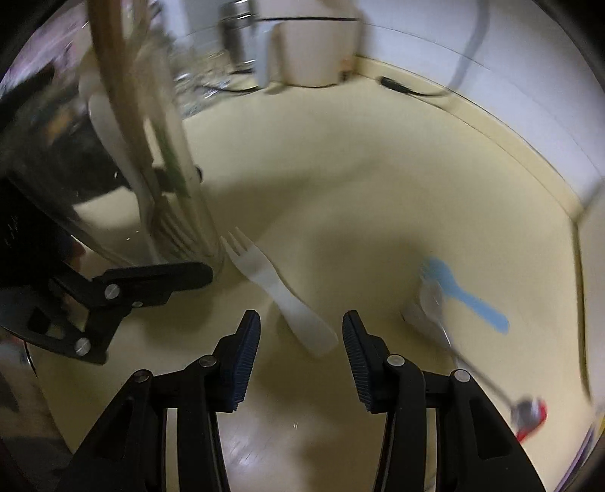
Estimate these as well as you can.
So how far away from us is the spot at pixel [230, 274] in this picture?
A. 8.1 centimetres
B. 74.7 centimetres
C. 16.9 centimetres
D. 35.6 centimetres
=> C. 16.9 centimetres
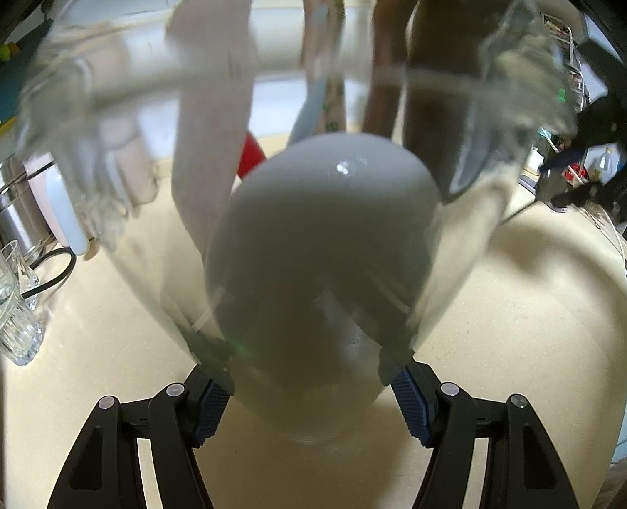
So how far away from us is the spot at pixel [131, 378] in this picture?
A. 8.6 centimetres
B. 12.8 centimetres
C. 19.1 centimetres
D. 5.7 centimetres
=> B. 12.8 centimetres
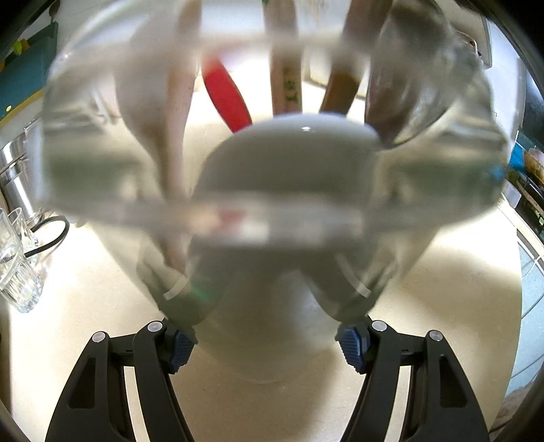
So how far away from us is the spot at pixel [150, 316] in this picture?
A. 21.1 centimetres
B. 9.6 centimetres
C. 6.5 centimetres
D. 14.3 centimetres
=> D. 14.3 centimetres
